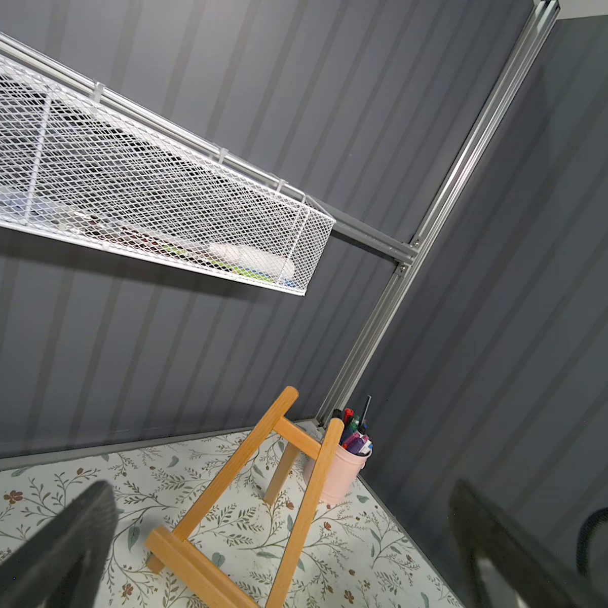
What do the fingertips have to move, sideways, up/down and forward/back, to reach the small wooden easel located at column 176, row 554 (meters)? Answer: Shift 0.121 m left, 0.336 m down and 0.169 m forward.
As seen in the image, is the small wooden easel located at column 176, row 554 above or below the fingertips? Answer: The small wooden easel located at column 176, row 554 appears below the fingertips in the image.
